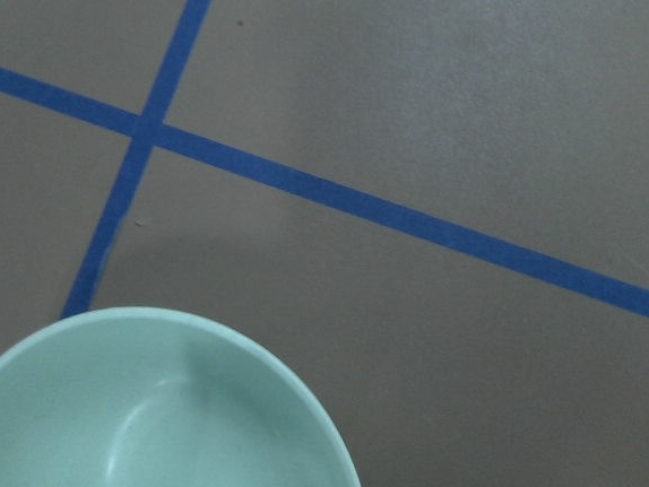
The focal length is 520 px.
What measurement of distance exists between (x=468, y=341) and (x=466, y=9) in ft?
0.469

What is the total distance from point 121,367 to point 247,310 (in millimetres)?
55

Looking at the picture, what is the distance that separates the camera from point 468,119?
223 millimetres

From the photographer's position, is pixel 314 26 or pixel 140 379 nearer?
pixel 140 379

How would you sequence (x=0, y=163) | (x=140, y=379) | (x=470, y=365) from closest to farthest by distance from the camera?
(x=140, y=379), (x=470, y=365), (x=0, y=163)

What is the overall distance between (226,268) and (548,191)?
138mm

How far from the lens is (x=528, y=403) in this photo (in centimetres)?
20.8

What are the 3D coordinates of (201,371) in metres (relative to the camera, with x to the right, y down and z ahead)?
(-0.045, 0.047, 0.189)

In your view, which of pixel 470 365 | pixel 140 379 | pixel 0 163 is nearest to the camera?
pixel 140 379

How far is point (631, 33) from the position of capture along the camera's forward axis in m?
0.224

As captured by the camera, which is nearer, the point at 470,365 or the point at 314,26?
the point at 470,365

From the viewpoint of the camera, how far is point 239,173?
0.740 ft

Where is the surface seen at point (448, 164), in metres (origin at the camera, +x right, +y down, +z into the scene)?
(0.052, -0.033, 0.221)

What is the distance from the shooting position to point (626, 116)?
0.220 meters

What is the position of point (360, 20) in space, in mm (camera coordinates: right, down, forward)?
(16, -98, 231)

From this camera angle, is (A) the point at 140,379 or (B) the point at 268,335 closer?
(A) the point at 140,379

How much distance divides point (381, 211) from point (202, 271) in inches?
3.15

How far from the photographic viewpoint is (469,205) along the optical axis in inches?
8.61

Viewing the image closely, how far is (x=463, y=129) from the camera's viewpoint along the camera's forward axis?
0.223m

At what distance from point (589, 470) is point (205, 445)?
150 millimetres

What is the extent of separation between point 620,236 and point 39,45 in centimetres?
26.8

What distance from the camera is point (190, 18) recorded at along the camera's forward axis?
0.236 meters

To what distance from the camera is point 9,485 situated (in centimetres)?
17.1
